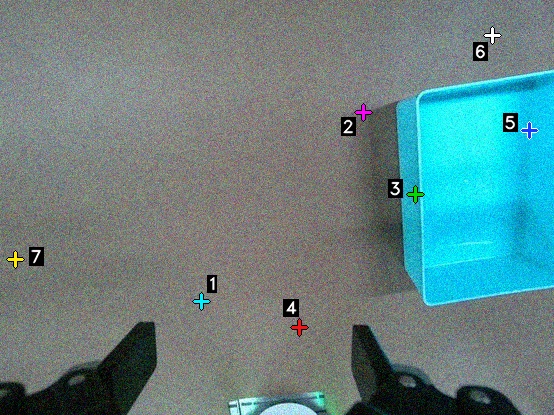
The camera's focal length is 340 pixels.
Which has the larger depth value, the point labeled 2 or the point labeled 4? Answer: the point labeled 4
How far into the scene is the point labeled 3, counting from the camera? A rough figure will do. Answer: 0.50 meters
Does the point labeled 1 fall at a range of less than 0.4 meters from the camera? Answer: no
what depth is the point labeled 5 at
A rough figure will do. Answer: 0.55 meters
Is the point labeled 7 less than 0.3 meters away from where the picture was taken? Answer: no
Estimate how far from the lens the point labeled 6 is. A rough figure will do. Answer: 0.51 meters
